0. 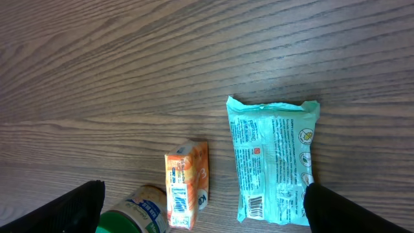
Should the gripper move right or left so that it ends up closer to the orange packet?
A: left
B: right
A

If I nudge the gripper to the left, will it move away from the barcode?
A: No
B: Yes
B

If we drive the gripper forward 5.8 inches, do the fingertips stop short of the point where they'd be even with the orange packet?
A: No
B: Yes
A

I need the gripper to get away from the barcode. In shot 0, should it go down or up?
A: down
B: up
B

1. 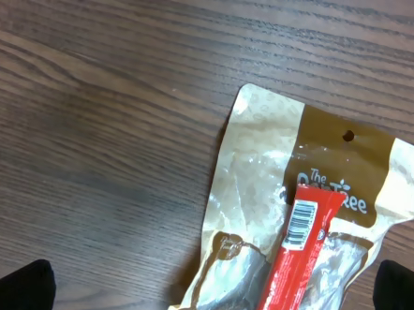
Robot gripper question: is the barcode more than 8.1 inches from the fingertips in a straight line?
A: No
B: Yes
A

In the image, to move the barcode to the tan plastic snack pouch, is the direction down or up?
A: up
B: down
A

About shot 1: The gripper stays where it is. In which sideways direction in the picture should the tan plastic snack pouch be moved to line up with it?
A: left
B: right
A

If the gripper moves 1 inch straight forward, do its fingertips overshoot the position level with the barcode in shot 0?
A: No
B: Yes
A

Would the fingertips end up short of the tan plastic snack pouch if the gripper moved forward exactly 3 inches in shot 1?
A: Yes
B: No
A

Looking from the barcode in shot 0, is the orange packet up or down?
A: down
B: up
B

